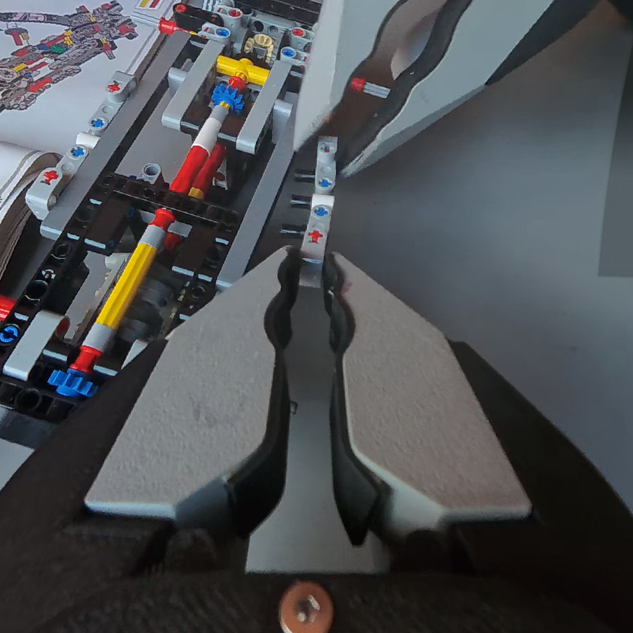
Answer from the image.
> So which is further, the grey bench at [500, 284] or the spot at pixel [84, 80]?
The spot at pixel [84, 80] is the farther one.
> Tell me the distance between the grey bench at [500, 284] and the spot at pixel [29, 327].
roughly 18.8 centimeters
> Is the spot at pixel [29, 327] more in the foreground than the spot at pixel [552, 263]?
yes
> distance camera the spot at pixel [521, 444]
The spot at pixel [521, 444] sits about 7.5 centimeters away.
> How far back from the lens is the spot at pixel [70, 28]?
That's 29.6 centimeters.
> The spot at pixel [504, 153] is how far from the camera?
Looks like 24.5 centimeters.
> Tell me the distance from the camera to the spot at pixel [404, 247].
It's 21.6 centimeters away.
